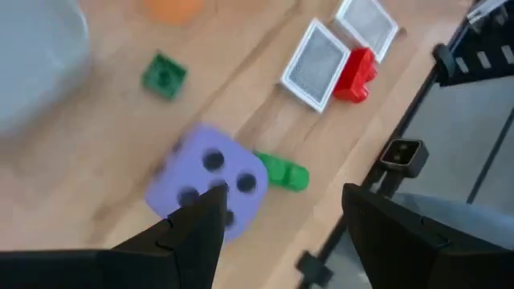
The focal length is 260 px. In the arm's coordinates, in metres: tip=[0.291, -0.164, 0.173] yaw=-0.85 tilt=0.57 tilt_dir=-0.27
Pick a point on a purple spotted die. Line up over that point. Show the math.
Purple spotted die: at (210, 163)
Spot straight below the gripper: (213, 168)
Error right in the image ≈ -0.002 m
Error up in the image ≈ 0.003 m
Image right, in the arm's axes = (cos(yaw), sin(yaw)) = (cos(-0.85), sin(-0.85)) = (0.660, -0.751)
Image up, in the arm's axes = (-sin(yaw), cos(yaw)) = (0.751, 0.660)
Move = error right × image right + error up × image up = -0.002 × (0.660, -0.751) + 0.003 × (0.751, 0.660) = (0.001, 0.003) m
Target = tip + move = (0.291, -0.164) + (0.001, 0.003) = (0.292, -0.161) m
Distance to move = √(0.001² + 0.003²) = 0.003 m
Already lined up (within 0.02 m)? 0.003 < 0.02, so yes
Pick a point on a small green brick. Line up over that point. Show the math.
Small green brick: at (163, 79)
Spot straight below the gripper: (213, 168)
Error right in the image ≈ -0.025 m
Error up in the image ≈ 0.074 m
Image right, in the arm's axes = (cos(yaw), sin(yaw)) = (cos(-0.85), sin(-0.85)) = (0.660, -0.751)
Image up, in the arm's axes = (-sin(yaw), cos(yaw)) = (0.751, 0.660)
Move = error right × image right + error up × image up = -0.025 × (0.660, -0.751) + 0.074 × (0.751, 0.660) = (0.039, 0.068) m
Target = tip + move = (0.291, -0.164) + (0.039, 0.068) = (0.330, -0.096) m
Distance to move = √(0.039² + 0.068²) = 0.078 m
Already lined up (within 0.02 m)? 0.078 ≥ 0.02, so no
